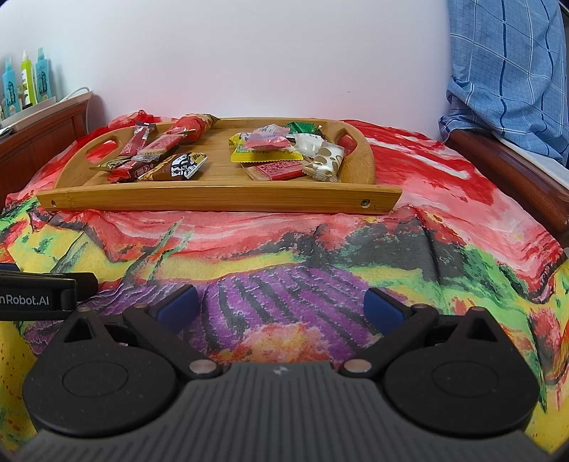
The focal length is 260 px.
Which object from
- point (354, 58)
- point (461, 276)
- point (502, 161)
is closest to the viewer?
point (461, 276)

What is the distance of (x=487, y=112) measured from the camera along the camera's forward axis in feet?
1.37

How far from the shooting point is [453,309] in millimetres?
142

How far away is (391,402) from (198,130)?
1.209 feet

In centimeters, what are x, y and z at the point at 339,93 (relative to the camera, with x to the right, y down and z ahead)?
(13.6, -31.2, 56.3)

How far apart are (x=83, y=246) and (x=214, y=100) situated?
0.52 metres

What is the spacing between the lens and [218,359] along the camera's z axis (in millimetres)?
123

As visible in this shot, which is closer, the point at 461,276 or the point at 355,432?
the point at 355,432

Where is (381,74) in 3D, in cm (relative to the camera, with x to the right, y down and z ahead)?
(23.5, -35.8, 52.3)

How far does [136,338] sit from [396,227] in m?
0.20

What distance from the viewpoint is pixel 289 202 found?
0.699ft

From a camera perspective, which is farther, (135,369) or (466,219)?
(466,219)

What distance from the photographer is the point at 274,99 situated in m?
0.58

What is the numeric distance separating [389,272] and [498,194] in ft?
0.98

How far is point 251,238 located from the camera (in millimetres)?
193

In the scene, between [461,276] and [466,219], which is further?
[466,219]

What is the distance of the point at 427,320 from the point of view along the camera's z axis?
75 millimetres

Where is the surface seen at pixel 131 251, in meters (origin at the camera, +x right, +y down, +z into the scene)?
(-0.114, 0.019, 0.179)

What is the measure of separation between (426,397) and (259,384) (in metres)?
0.04

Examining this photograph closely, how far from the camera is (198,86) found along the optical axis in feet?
1.86

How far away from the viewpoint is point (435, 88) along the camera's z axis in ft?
1.70

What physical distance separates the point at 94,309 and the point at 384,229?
21.7 centimetres

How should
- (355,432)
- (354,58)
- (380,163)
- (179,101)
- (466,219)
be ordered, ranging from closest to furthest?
(355,432), (466,219), (380,163), (354,58), (179,101)
